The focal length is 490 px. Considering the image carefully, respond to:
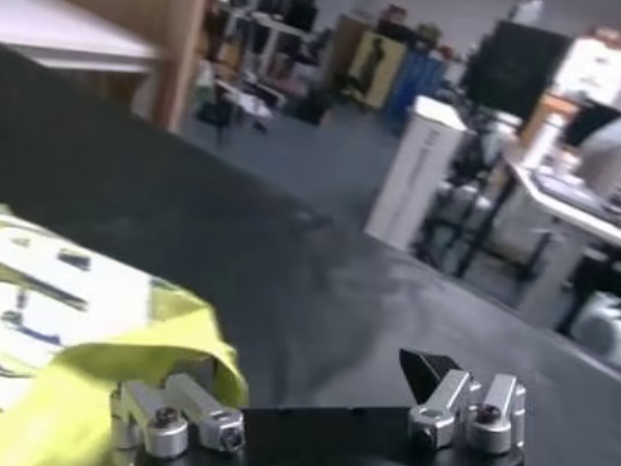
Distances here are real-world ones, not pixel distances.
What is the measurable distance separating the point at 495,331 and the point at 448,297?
0.055m

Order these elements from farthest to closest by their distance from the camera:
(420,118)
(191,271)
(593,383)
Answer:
1. (420,118)
2. (593,383)
3. (191,271)

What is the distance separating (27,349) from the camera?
0.208 m

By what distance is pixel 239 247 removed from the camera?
437mm

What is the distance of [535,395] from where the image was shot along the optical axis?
0.406 meters

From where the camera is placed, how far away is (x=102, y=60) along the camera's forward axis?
3.399 feet

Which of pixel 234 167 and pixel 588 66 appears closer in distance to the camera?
pixel 234 167

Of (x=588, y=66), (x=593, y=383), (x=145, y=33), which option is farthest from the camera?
(x=588, y=66)

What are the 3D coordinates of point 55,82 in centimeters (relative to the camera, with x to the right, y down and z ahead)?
(-34.3, -20.2, 64.6)

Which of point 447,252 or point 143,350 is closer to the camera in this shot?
point 143,350

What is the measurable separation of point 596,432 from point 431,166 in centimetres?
81.8

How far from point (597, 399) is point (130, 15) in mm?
1560

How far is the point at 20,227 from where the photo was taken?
0.826ft

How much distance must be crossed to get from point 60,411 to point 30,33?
2.967 ft

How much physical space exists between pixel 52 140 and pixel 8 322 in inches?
12.97

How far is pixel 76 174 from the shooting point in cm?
44.2

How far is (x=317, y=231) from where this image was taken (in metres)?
0.534

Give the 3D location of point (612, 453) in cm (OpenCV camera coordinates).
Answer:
(22.8, 16.7, 37.4)

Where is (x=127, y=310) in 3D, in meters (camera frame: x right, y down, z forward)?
(-0.090, 0.038, 0.236)

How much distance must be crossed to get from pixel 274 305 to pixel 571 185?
4.949ft

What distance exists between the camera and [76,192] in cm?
41.4

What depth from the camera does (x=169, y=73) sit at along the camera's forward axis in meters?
1.228

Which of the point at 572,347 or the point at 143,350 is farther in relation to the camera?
the point at 572,347
